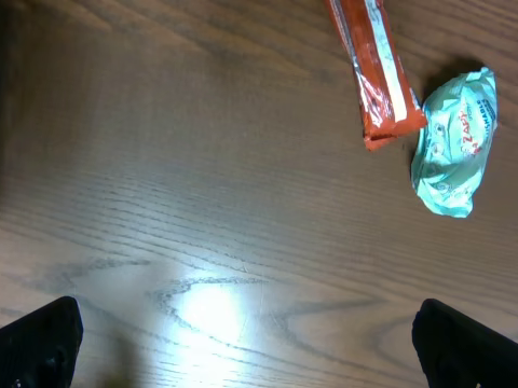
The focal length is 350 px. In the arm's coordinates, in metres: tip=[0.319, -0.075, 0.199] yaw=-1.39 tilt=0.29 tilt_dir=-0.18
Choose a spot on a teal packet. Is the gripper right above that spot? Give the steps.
Teal packet: at (454, 143)
Spot straight below the gripper: (217, 188)
Offset right in the picture ~ 0.185 m
Offset up in the picture ~ 0.041 m
Picture right, in the arm's axes = (cos(yaw), sin(yaw)) = (cos(-1.39), sin(-1.39)) = (0.180, -0.984)
Picture up, in the arm's axes = (-sin(yaw), cos(yaw)) = (0.984, 0.180)
Move = offset right * picture right + offset up * picture up = 0.185 * (0.180, -0.984) + 0.041 * (0.984, 0.180) = (0.074, -0.175) m
New position = tip + move = (0.319, -0.075) + (0.074, -0.175) = (0.393, -0.250) m
Length of the move = sqrt(0.074**2 + (-0.175)**2) = 0.190 m
Lined up (within 0.02 m)? 0.190 >= 0.02, so no
